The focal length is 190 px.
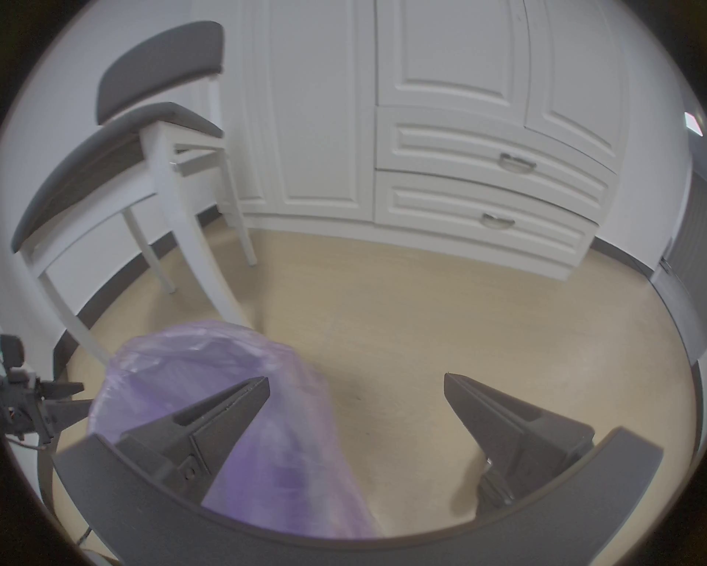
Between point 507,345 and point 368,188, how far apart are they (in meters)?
0.58

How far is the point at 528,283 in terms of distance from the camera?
509mm

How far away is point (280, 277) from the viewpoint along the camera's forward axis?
22.28 inches

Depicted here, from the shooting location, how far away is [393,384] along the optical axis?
325mm

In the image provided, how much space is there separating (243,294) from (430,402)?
0.54 metres

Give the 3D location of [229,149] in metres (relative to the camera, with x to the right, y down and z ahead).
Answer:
(-0.496, -0.539, 0.584)

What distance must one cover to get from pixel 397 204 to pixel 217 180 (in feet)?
2.67

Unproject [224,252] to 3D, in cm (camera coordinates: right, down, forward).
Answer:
(-53.4, -12.9, 69.4)

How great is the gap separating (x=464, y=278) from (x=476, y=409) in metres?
0.56

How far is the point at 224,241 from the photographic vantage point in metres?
0.77

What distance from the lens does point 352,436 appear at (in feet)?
0.85

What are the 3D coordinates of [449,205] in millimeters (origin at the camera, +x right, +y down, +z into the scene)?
(289, -238, 517)

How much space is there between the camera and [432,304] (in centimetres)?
46.7

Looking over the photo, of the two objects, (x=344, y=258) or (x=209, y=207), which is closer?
(x=344, y=258)

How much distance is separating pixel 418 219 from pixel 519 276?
0.41 meters

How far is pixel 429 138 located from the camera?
0.41m

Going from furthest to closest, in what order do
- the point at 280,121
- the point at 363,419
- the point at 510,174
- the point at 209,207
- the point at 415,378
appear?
the point at 209,207 > the point at 280,121 > the point at 510,174 > the point at 415,378 > the point at 363,419

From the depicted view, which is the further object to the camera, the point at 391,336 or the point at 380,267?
the point at 380,267

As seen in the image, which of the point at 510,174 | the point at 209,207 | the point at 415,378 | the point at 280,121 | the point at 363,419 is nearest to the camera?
the point at 363,419

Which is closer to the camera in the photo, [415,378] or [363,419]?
[363,419]

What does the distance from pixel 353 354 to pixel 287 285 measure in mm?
288

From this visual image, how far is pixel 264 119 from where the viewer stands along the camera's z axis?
48.4 cm

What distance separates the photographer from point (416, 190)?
0.52m
